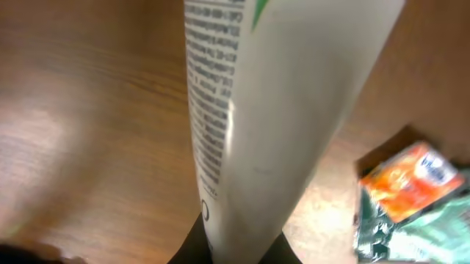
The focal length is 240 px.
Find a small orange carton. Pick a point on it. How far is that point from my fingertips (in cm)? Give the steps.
Where the fingertips would meet: at (232, 218), depth ~ 9.5 cm
Small orange carton: at (416, 177), depth ~ 25.3 cm
Forward = object depth - fingertip depth = 25.3 - 9.5 = 15.8 cm
Right of the fingertips ~ 19.7 cm
Down from the fingertips ~ 1.4 cm
Total distance = sqrt(forward**2 + right**2 + down**2) = sqrt(15.8**2 + 19.7**2 + 1.4**2) = 25.3 cm
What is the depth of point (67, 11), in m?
0.26
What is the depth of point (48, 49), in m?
0.27
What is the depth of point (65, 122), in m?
0.30
